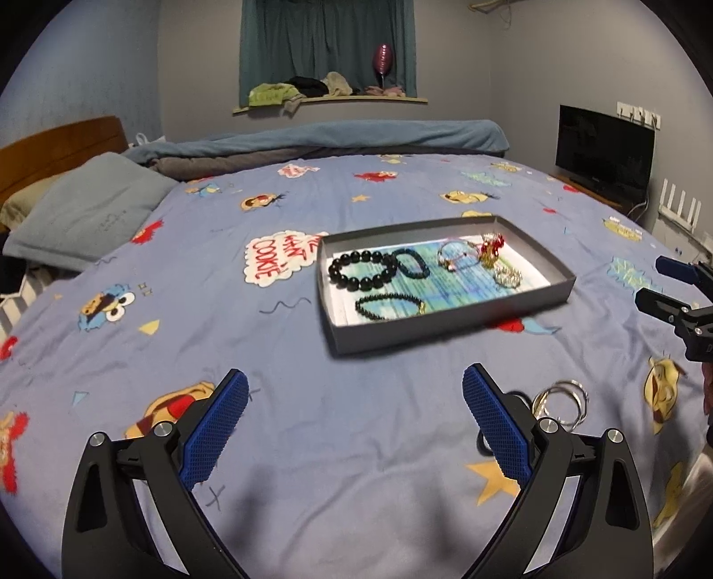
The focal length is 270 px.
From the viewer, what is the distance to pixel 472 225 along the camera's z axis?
0.405 meters

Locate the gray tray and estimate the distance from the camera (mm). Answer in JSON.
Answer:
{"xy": [446, 328], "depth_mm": 248}

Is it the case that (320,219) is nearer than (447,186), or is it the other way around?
(320,219)

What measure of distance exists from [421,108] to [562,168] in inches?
50.93

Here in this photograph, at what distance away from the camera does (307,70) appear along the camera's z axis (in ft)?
6.497

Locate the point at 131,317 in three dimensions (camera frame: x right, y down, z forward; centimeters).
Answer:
(-31.0, 3.1, 28.2)

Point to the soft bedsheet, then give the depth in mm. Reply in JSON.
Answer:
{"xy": [312, 446], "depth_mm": 172}

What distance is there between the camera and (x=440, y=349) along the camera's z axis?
24.3 cm

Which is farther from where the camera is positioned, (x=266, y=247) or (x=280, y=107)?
(x=280, y=107)

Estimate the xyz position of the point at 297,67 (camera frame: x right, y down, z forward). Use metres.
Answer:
(-0.578, -2.208, 1.952)

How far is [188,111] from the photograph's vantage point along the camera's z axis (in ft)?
5.068

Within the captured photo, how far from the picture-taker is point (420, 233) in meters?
0.400

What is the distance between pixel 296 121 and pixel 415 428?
2317mm

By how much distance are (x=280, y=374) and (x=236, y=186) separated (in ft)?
2.372

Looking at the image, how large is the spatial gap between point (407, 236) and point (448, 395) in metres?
0.258

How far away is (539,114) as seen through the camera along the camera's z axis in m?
1.357

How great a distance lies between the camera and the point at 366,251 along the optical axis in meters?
0.376

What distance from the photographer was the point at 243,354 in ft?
0.813

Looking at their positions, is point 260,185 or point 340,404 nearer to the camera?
point 340,404
